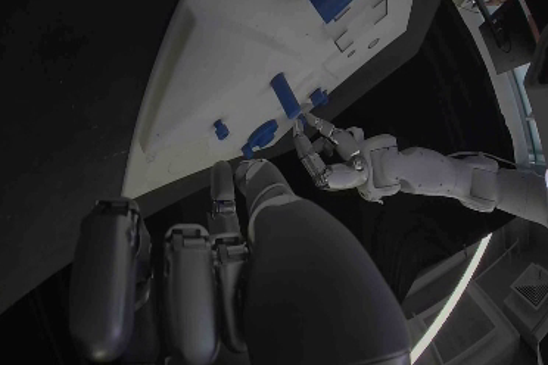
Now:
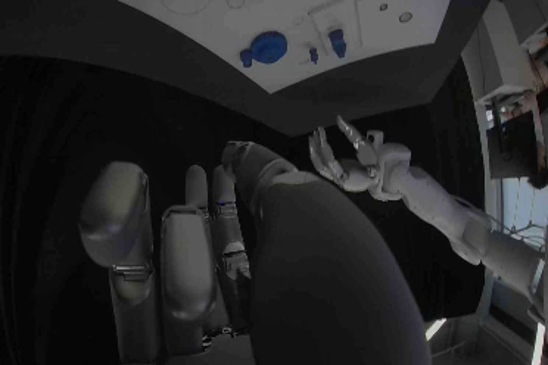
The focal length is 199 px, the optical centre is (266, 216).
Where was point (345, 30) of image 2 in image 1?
[321, 85]
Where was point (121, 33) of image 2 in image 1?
[146, 200]
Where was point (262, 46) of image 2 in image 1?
[258, 139]
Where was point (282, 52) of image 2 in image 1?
[274, 130]
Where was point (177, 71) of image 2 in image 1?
[195, 185]
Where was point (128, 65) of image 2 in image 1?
[158, 207]
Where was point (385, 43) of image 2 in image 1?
[359, 63]
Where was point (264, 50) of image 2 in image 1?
[261, 141]
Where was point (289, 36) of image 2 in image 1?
[277, 117]
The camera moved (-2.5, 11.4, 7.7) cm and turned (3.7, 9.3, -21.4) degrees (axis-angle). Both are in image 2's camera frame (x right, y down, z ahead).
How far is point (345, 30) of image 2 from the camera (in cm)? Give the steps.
Match in image 1: (321, 85)
Lens distortion: too large to triangulate
Depth by eye ≈ 24.5 cm
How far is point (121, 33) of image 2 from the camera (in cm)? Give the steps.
Match in image 1: (146, 200)
Lens distortion: too large to triangulate
Depth by eye ≈ 17.6 cm
